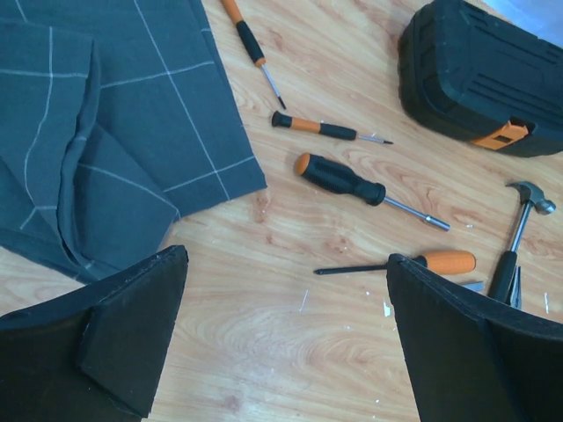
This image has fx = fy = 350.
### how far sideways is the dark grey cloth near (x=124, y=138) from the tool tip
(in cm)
Left 13.5 cm

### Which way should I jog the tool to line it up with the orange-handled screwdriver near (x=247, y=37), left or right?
Left

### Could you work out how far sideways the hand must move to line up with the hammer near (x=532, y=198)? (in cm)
Right 31.8 cm

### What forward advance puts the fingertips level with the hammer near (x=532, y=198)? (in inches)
About 9.0 in

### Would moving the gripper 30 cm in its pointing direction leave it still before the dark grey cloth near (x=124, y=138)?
No

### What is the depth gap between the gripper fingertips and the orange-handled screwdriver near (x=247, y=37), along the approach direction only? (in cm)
About 26.8 cm

